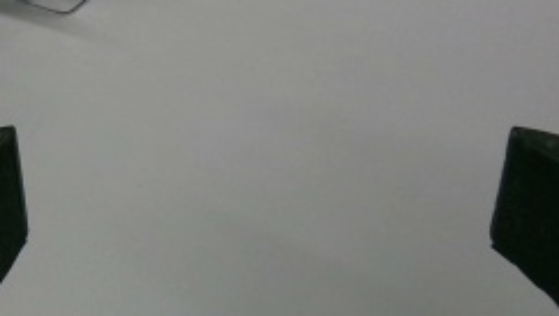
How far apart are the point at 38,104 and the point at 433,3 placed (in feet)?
0.80

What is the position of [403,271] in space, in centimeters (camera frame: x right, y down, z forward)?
(4.7, 4.3, 20.7)

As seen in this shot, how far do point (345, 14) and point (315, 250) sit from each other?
16.1cm

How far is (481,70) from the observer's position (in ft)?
0.90

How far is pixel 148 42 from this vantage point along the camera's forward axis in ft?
0.99

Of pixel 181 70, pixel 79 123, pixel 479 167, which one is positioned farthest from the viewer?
pixel 181 70

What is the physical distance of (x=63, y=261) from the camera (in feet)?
0.69

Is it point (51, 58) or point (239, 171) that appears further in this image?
point (51, 58)

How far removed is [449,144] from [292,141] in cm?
7.2

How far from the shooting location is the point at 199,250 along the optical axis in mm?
213

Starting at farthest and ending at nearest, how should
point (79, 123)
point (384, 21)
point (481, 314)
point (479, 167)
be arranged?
point (384, 21) > point (79, 123) > point (479, 167) > point (481, 314)

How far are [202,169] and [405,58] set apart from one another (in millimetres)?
129

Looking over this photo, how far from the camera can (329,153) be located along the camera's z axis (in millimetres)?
243

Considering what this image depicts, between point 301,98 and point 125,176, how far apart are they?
9.9 centimetres

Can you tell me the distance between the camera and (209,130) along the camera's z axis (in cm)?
25.4

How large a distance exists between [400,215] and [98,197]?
0.444 ft

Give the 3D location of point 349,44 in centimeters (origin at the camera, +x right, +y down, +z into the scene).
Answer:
(4.0, -6.6, 29.3)

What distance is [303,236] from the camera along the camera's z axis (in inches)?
8.52

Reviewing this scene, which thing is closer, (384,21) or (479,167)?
(479,167)

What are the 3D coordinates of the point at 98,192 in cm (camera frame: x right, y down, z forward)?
(-8.6, 1.7, 23.2)

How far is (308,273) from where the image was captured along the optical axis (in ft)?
0.68

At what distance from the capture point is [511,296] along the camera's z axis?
7.88 inches

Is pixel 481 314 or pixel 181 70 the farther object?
pixel 181 70
